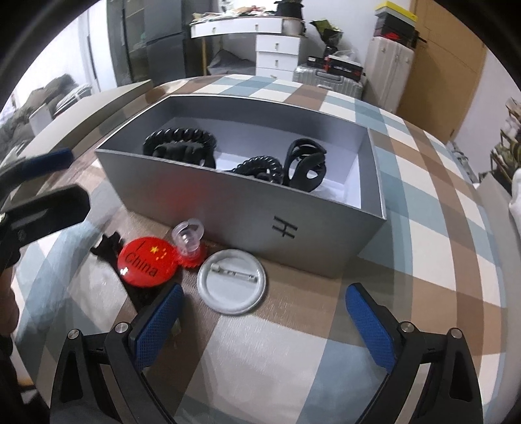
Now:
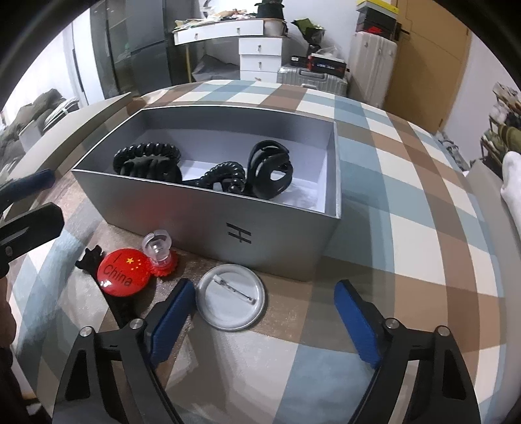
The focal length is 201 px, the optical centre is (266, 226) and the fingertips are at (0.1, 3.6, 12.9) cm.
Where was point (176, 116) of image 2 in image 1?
[204, 106]
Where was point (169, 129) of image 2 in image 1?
[196, 118]
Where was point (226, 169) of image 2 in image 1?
[262, 163]
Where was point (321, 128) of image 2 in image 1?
[353, 132]
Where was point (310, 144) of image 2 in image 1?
[341, 146]
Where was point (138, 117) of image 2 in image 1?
[166, 103]
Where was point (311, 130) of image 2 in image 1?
[343, 132]
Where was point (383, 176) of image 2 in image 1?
[402, 182]
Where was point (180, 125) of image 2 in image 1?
[208, 115]
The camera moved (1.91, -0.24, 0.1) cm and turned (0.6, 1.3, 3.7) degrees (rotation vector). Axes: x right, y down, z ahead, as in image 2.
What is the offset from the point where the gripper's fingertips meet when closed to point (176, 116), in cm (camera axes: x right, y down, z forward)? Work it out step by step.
Match in image 1: (204, 106)
Lens distortion: too large to triangulate
Estimated depth ≈ 15.1 cm
Right of the camera ≈ -8.3 cm
Down from the camera ≈ -10.0 cm
Offset = (right, down, depth) − fingertips = (-8.3, -10.0, 15.1) − (0.1, 3.6, 12.9) = (-8.4, -13.6, 2.2) cm
Would closing now pinch that exact spot? no
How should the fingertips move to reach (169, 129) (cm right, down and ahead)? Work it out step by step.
Match in image 1: (196, 118)
Lens distortion: too large to triangulate
Estimated depth ≈ 16.3 cm
Right of the camera ≈ -9.5 cm
Down from the camera ≈ -9.5 cm
Offset = (right, down, depth) − fingertips = (-9.5, -9.5, 16.3) − (0.1, 3.6, 12.9) = (-9.6, -13.1, 3.4) cm
Would closing now pinch that exact spot? no
